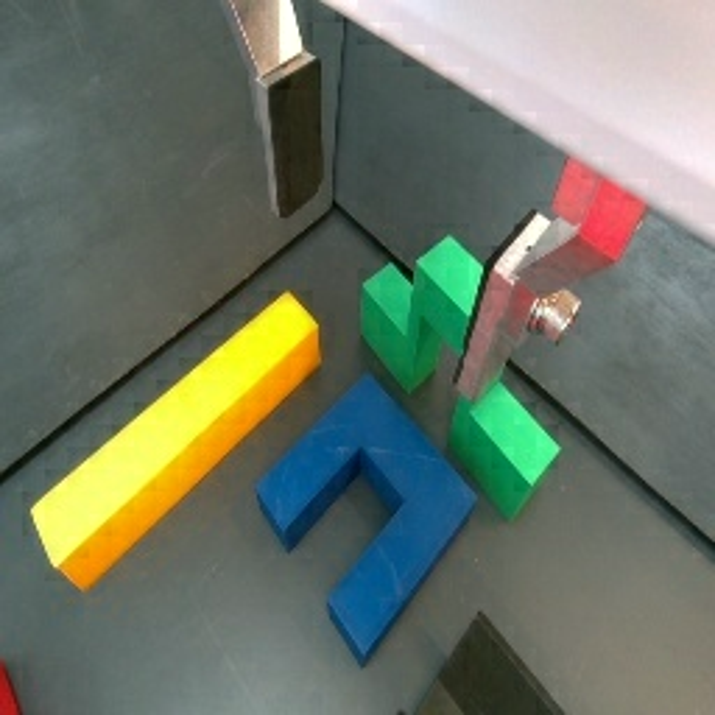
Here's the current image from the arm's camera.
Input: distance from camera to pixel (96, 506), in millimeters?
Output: 260 mm
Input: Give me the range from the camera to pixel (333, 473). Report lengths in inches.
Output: 11.0 in
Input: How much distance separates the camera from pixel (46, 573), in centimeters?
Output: 27.8 cm
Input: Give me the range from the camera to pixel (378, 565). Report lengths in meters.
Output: 0.253 m
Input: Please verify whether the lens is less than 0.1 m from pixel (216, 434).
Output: no
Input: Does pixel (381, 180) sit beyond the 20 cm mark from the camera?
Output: yes
